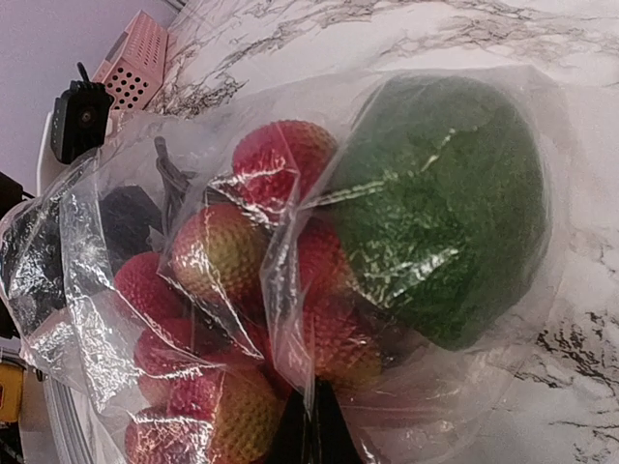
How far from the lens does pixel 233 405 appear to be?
8.7cm

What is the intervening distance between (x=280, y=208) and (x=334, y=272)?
0.096 feet

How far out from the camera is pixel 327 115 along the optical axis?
0.613 feet

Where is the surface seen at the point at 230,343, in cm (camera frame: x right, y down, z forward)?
(-2.4, 3.8, 10.6)

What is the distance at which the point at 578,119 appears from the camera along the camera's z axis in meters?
0.098

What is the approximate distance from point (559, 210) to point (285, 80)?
199 millimetres

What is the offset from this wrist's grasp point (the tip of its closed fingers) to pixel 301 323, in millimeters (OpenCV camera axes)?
(-1, -24, 4)

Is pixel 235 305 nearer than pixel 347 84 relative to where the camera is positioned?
Yes

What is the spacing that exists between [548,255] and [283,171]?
10.1cm

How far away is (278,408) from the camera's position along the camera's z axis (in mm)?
89

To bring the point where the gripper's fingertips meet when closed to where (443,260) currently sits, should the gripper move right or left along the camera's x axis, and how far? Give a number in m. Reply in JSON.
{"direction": "right", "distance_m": 0.041}

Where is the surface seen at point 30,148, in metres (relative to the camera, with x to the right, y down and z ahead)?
(-0.611, -0.184, 0.565)

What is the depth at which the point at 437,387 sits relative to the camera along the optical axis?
0.356ft

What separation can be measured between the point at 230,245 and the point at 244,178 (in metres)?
0.026

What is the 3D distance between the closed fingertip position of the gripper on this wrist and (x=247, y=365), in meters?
0.021

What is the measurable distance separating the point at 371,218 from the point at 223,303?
0.183ft

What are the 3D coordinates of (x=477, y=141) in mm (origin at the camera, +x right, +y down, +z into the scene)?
(61, -30, 102)

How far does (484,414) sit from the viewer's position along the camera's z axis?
0.304ft

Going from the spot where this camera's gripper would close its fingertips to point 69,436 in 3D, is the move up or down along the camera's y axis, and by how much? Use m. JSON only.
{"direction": "down", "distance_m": 0.228}

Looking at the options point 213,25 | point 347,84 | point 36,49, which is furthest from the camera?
point 36,49

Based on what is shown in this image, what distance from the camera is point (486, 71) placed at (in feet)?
0.433

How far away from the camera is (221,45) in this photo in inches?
13.66

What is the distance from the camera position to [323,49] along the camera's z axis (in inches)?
8.50

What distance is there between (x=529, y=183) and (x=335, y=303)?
0.081m

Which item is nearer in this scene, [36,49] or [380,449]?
[380,449]

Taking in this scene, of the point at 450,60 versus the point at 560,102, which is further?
the point at 450,60

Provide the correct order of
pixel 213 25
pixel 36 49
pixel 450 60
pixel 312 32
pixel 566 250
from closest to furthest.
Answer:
pixel 566 250
pixel 450 60
pixel 312 32
pixel 213 25
pixel 36 49
